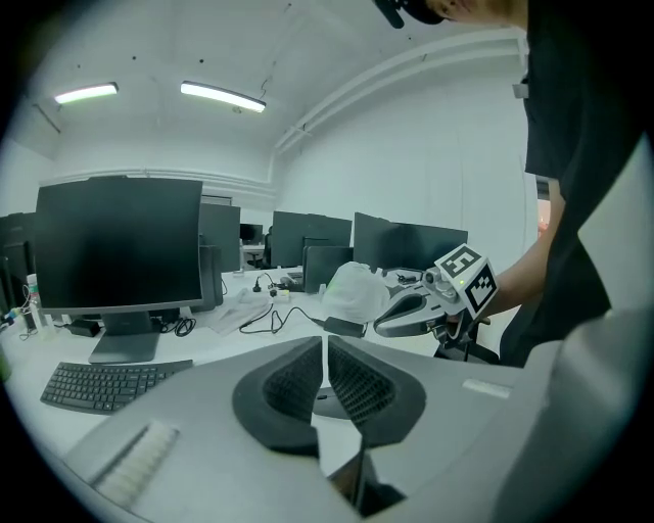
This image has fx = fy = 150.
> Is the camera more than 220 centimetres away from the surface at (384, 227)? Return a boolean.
false
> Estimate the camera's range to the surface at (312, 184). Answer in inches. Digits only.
97.8
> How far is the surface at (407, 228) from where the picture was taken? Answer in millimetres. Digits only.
1079
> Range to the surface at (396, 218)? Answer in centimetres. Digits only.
142.3
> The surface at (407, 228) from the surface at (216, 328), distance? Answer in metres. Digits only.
1.266
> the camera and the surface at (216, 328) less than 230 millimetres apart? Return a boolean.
false
